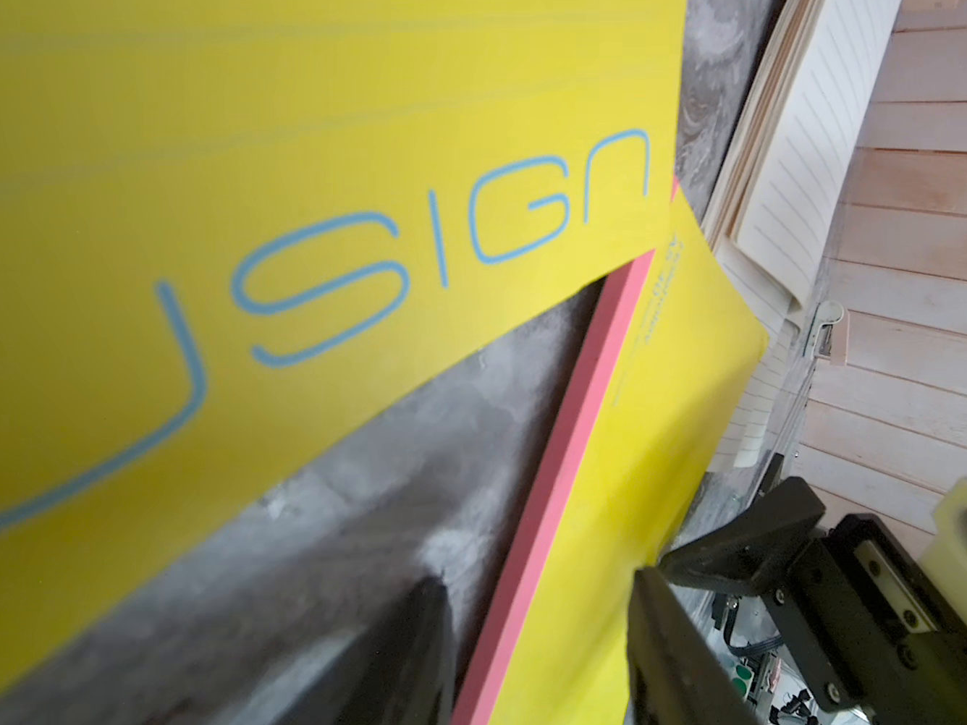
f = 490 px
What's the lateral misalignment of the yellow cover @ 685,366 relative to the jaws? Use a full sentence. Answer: Seen from the wrist camera, the yellow cover @ 685,366 is offset from the fingertips by 2.1 in to the right.
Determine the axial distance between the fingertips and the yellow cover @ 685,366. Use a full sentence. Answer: Along the tool axis, the yellow cover @ 685,366 sits beyond the tool tip by 3.4 in.
